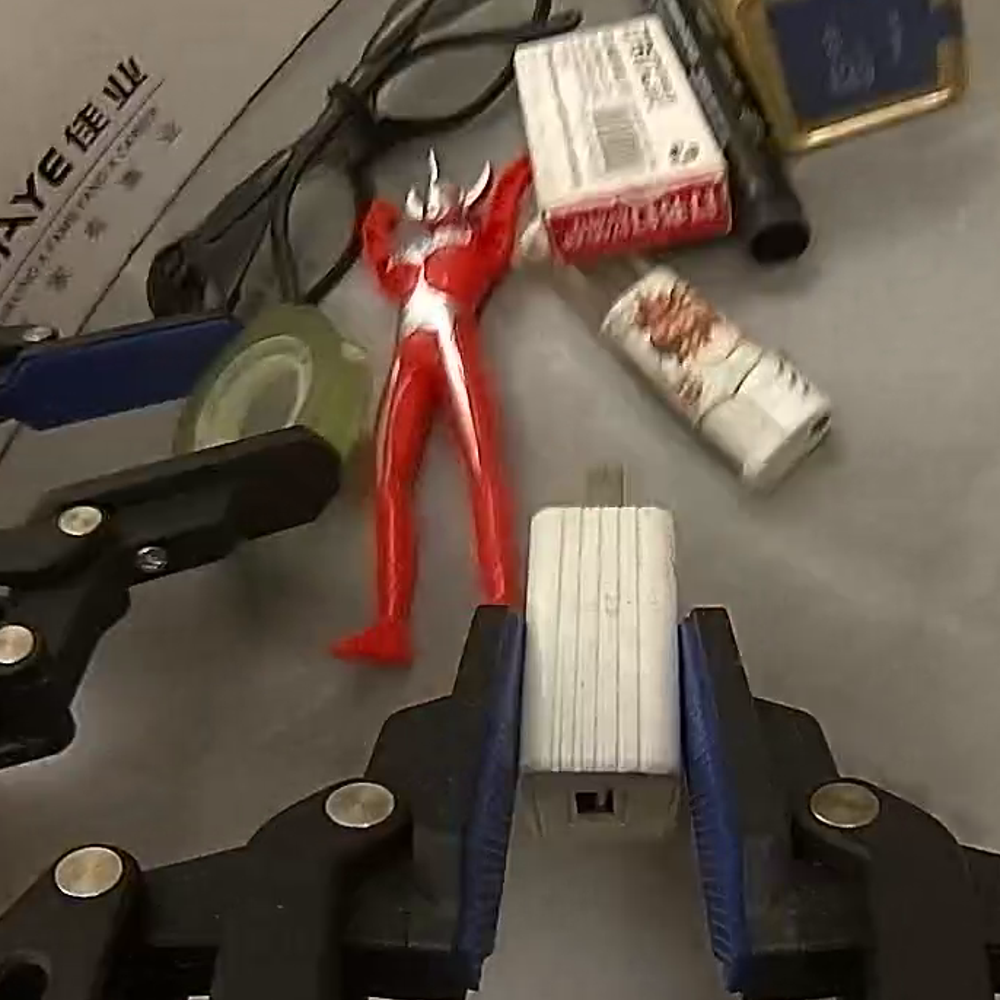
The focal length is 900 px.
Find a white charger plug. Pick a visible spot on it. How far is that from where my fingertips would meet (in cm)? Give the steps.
Where the fingertips would meet: at (603, 650), depth ≈ 12.9 cm
White charger plug: at (602, 655), depth ≈ 10.3 cm
Forward = object depth − fingertip depth = 10.3 − 12.9 = -2.6 cm
Right of the fingertips ≈ 0.0 cm
Down from the fingertips ≈ -0.7 cm
Distance = √(forward² + right² + down²) = √((-2.6)² + 0.0² + (-0.7)²) = 2.7 cm
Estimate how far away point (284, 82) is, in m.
0.292
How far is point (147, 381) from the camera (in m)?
0.178
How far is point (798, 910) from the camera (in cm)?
6.8
